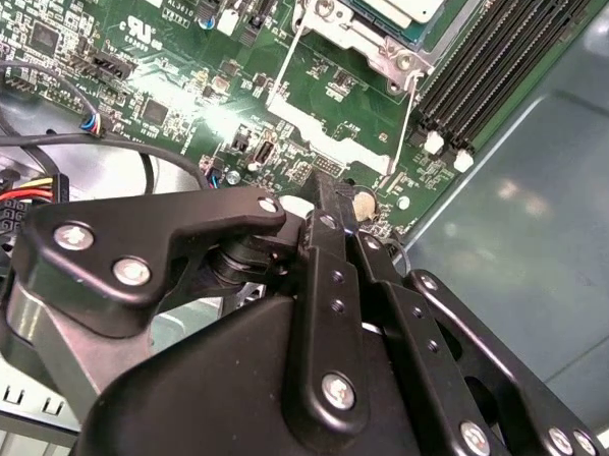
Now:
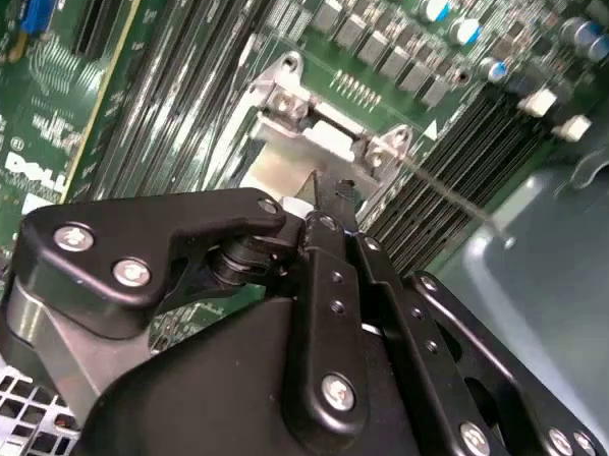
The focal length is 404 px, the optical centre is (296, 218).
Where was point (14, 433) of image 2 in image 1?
hidden
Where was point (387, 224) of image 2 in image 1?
[507, 3]
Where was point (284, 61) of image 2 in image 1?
out of view
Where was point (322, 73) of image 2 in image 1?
out of view
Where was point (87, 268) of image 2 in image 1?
on the gripper
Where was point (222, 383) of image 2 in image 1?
on the gripper
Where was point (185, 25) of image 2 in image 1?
out of view
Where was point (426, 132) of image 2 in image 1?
out of view
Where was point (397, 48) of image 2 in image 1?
out of view
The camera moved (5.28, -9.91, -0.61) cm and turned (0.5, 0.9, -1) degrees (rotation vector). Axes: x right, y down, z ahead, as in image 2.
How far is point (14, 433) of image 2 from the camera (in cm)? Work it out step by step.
Same point in image 1: hidden, so can't triangulate
Estimated depth ≈ 23.1 cm
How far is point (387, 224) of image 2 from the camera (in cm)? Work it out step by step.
Same point in image 1: (507, 3)
Lens distortion: small
Without the rotation = (507, 3) rotated by (-0.5, -0.9, 1) degrees = (502, 13)
Parallax in y = 13 - 224 = -211 px
Pixels from centre = 13 - 218 = -205 px
Depth = (focal length × move down - pixels from centre × move ahead) / parallax = (404 × (-9.91) - (-205) × (-0.61)) / (-211) = (-4003.64 - 125.05) / (-211) = -4128.69 / (-211) = 19.6 cm
